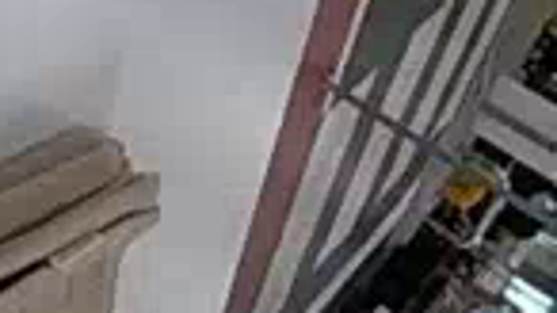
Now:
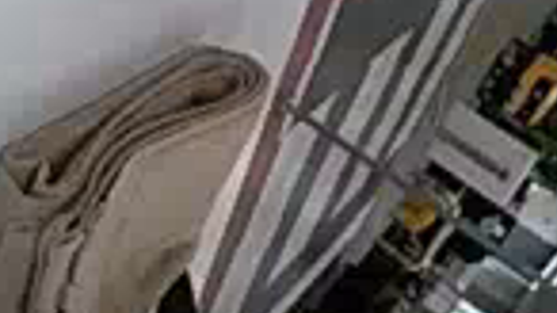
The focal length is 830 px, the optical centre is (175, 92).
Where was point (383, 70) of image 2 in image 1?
[424, 43]
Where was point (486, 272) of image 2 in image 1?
[539, 248]
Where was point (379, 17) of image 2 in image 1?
out of view
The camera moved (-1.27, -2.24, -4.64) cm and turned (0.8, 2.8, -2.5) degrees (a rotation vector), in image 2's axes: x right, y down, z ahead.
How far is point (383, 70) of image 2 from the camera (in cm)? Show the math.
Same point in image 1: (424, 43)
Lens distortion: small
With the camera's turn undone = (424, 43) rotated by (-0.8, -2.8, 2.5) degrees = (382, 65)
Parallax in y = 65 - 70 = -5 px, too small to triangulate
Depth by eye: about 466.3 cm
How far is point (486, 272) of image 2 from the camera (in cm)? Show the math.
Same point in image 1: (539, 248)
Lens distortion: small
With the camera's turn undone = (539, 248) rotated by (-0.8, -2.8, 2.5) degrees = (485, 271)
Parallax in x = 485 - 486 = -1 px, too small to triangulate
Depth by eye: about 813.5 cm
